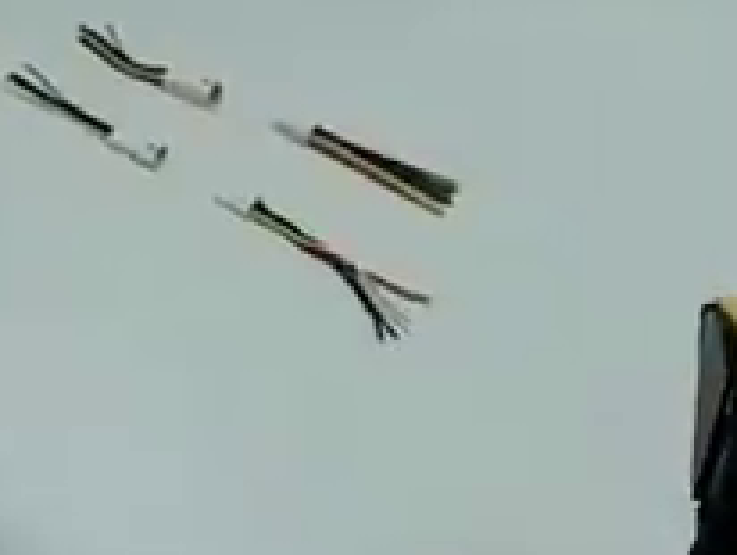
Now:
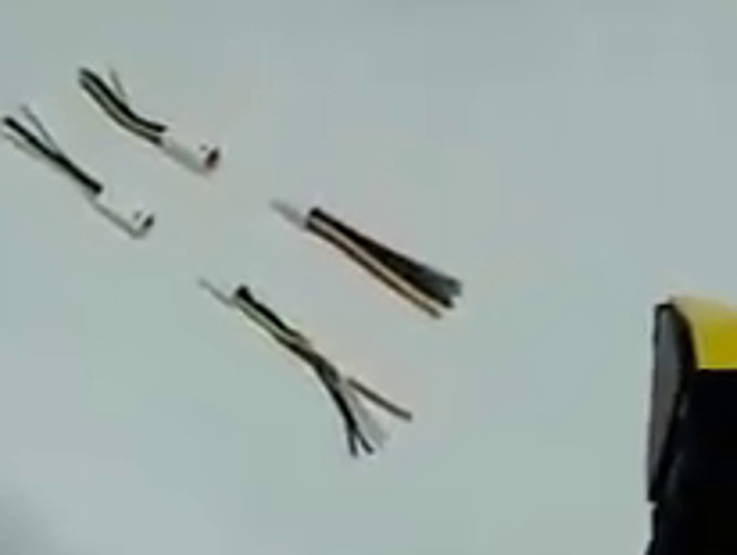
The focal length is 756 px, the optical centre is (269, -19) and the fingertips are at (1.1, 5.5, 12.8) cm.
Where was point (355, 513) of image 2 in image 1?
[382, 397]
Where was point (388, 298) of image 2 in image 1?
[392, 201]
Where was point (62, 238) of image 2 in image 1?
[76, 175]
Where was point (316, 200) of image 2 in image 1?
[317, 120]
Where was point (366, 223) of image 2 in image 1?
[363, 139]
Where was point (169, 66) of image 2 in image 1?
[162, 17]
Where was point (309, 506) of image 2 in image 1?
[344, 391]
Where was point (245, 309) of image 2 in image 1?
[261, 221]
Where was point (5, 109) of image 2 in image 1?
[8, 67]
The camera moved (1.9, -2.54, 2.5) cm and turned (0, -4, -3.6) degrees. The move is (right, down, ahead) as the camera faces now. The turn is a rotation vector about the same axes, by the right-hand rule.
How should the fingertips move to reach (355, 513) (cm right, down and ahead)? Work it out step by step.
In image 1: (382, 397)
Lens distortion: too large to triangulate
Depth: about 18.7 cm
Right of the camera: about 2.6 cm
Down from the camera: about 16.2 cm
Offset = (right, down, depth) - fingertips = (2.6, 16.2, 18.7) - (1.1, 5.5, 12.8) = (1.5, 10.7, 5.9) cm
Between the fingers? no
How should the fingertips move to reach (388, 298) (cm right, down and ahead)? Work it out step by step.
In image 1: (392, 201)
Lens distortion: too large to triangulate
Depth: about 25.6 cm
Right of the camera: about 4.3 cm
Down from the camera: about 11.6 cm
Offset = (right, down, depth) - fingertips = (4.3, 11.6, 25.6) - (1.1, 5.5, 12.8) = (3.2, 6.1, 12.8) cm
Between the fingers? no
